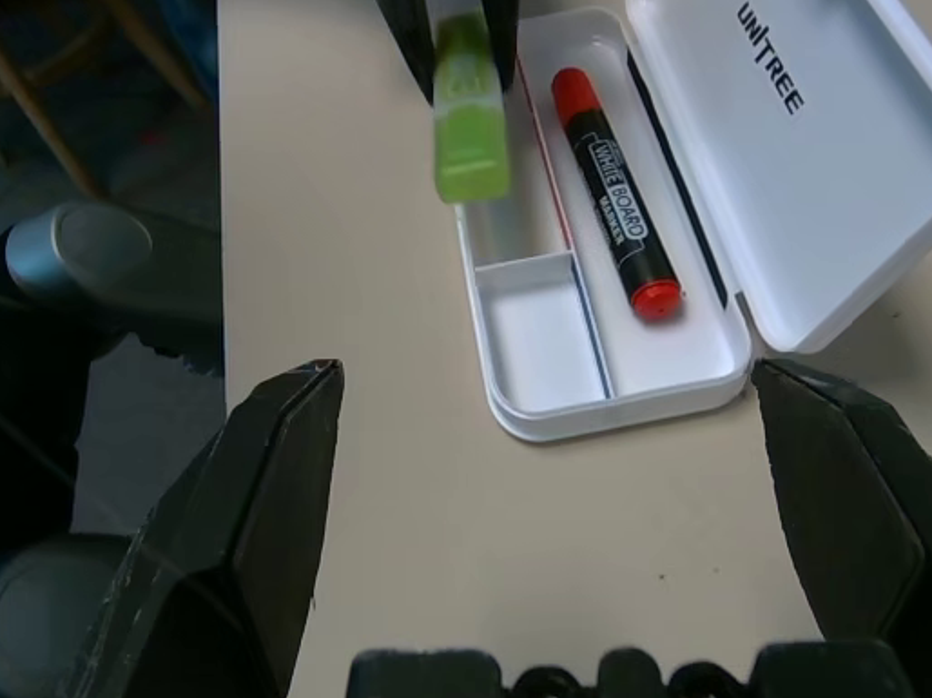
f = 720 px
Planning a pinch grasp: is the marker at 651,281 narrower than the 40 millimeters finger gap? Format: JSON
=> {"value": true}
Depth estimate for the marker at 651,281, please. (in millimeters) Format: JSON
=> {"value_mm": 240}
